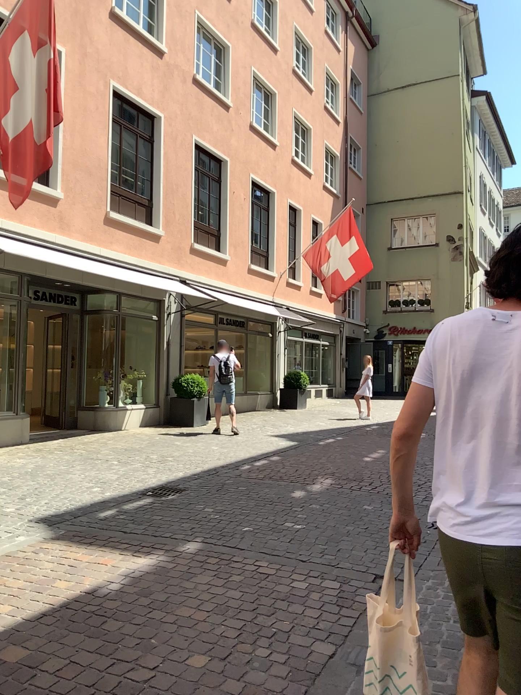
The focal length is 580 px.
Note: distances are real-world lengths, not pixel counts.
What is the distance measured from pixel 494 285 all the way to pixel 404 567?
865 millimetres

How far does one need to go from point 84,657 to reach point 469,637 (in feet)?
6.15

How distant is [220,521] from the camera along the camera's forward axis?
4859 mm

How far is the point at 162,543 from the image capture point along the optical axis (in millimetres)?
4281

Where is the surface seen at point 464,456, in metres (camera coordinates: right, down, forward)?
(0.51, 0.28, 1.45)

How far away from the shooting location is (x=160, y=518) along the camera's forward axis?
4.92 meters

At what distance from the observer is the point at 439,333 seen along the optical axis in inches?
60.3

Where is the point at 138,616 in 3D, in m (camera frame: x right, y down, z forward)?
(-0.65, 1.44, 3.08)

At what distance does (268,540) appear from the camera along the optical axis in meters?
4.41

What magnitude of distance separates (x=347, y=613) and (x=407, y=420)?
2120mm

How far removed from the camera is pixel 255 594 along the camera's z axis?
3.42m

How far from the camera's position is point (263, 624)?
3049mm

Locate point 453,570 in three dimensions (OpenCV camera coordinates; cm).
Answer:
(48, 56, 145)

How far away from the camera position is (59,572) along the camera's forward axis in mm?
3631

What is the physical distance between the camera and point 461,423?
4.79 ft
